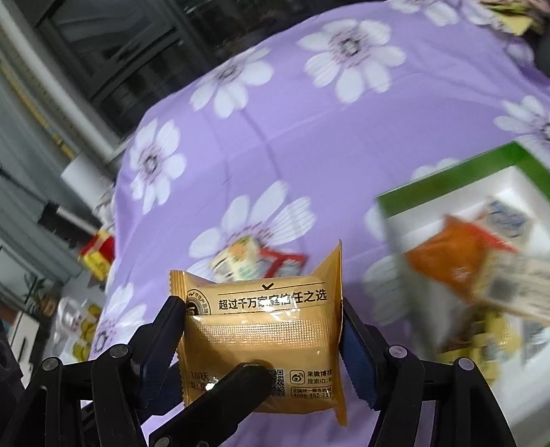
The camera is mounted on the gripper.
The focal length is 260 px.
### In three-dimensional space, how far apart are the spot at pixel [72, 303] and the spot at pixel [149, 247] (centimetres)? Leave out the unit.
50.3

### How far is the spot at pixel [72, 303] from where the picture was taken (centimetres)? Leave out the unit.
65.8

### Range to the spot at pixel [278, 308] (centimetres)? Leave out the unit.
9.9

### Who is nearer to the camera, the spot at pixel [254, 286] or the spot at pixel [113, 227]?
spot at pixel [254, 286]

